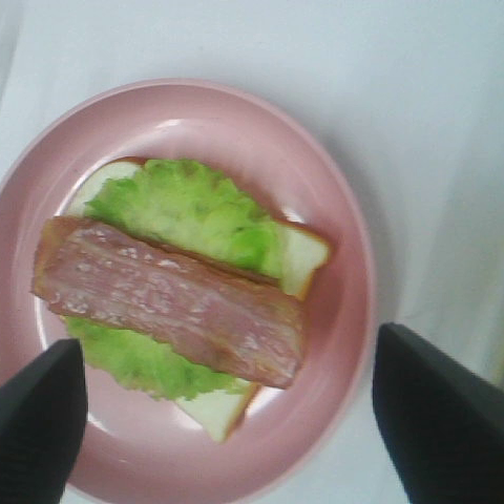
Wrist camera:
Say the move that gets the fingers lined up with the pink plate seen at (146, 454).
0.036 metres to the left, 0.130 metres down.
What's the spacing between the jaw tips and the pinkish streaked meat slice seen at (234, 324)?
0.115 metres.
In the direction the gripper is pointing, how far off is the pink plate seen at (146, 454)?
0.113 metres.
